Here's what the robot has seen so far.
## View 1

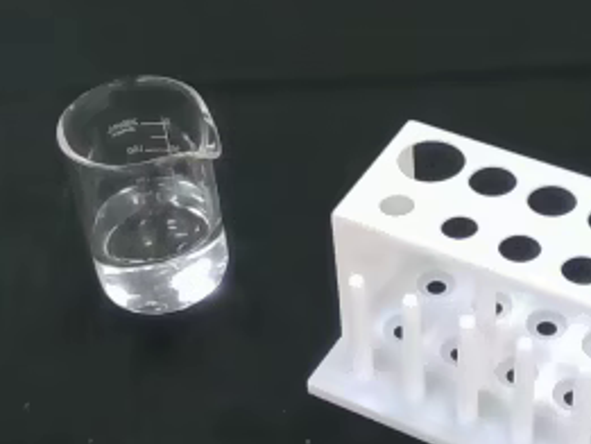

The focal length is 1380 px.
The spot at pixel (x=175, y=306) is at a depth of 69 centimeters.
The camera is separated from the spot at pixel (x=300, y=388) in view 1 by 65 centimeters.
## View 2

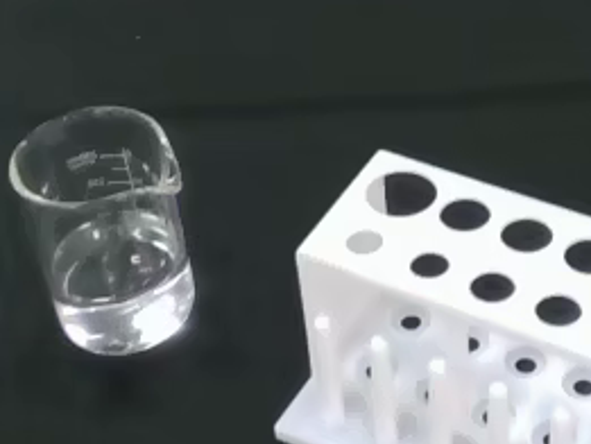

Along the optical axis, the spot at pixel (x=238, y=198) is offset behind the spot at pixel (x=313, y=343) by 13 centimeters.
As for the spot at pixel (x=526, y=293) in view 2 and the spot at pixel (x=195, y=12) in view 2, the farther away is the spot at pixel (x=195, y=12) in view 2.
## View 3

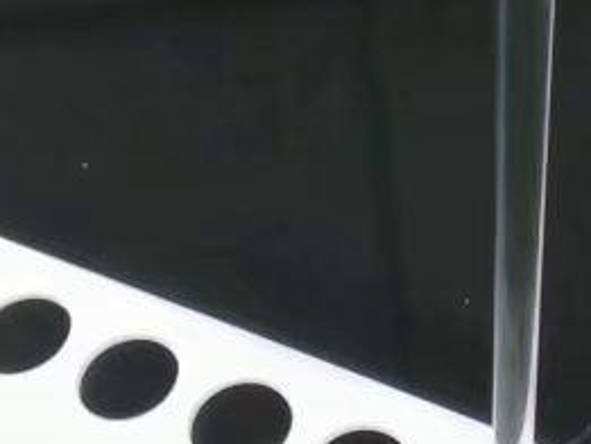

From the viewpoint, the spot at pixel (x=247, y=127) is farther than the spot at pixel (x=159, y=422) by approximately 17 centimeters.
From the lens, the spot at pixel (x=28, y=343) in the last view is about 43 centimeters away.
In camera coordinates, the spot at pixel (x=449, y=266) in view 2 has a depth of 56 centimeters.
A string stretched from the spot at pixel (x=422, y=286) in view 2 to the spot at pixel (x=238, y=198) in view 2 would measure 20 centimeters.
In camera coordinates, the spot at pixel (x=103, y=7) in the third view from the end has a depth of 89 centimeters.
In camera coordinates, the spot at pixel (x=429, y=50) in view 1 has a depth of 83 centimeters.
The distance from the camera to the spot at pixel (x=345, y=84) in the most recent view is 48 centimeters.
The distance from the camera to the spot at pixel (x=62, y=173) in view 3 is 47 centimeters.
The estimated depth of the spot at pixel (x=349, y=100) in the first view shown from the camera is 80 centimeters.
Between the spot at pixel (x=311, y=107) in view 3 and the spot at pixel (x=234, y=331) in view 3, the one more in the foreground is the spot at pixel (x=234, y=331) in view 3.
